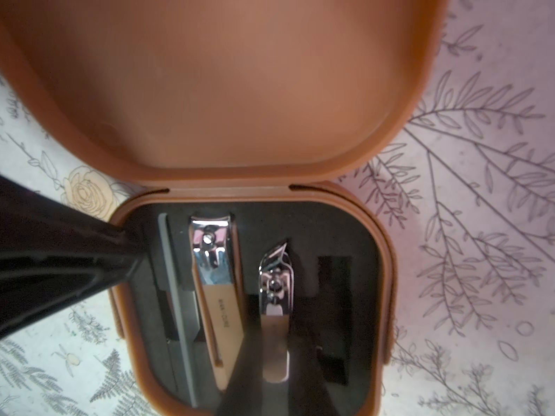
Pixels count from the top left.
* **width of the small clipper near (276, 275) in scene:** 1.2 centimetres
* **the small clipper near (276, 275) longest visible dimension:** 5.4 centimetres
